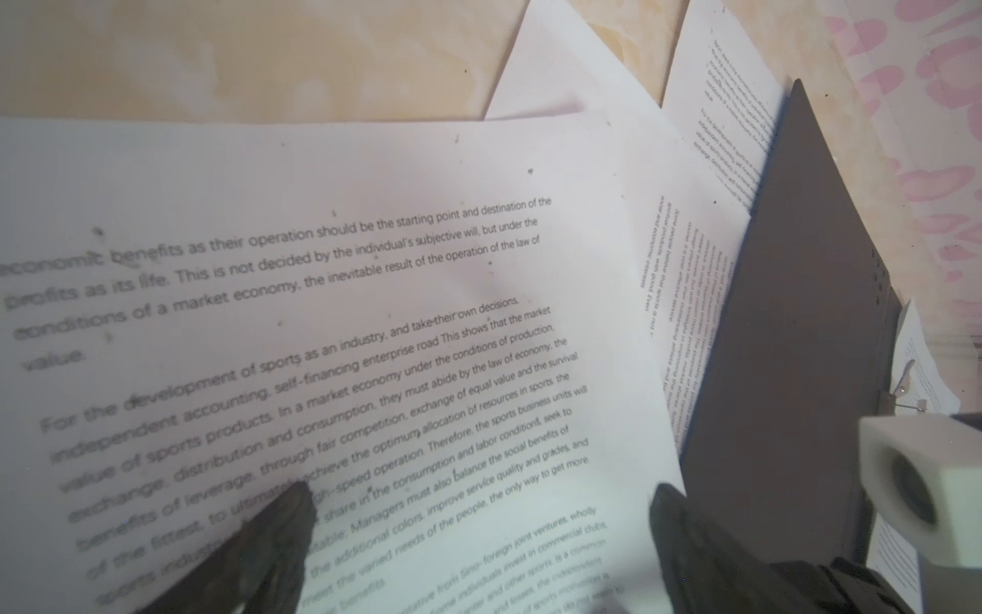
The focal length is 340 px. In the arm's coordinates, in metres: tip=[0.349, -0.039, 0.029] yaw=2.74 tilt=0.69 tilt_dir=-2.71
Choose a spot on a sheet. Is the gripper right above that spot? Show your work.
Sheet: pixel (346, 308)
Going straight down, the gripper lands at: (437, 468)
Gap right in the image ≈ -0.030 m
Gap up in the image ≈ 0.052 m
Image right, in the arm's axes = (cos(yaw), sin(yaw)) = (cos(2.74), sin(2.74)) = (-0.920, 0.391)
Image up, in the arm's axes = (-sin(yaw), cos(yaw)) = (-0.391, -0.920)
Move = gap right × image right + gap up × image up = -0.030 × (-0.920, 0.391) + 0.052 × (-0.391, -0.920) = (0.007, -0.060) m
Target = tip + move = (0.349, -0.039) + (0.007, -0.060) = (0.356, -0.099) m
Distance to move = √(0.007² + (-0.060)²) = 0.060 m
Lined up (within 0.02 m)? 0.060 ≥ 0.02, so no
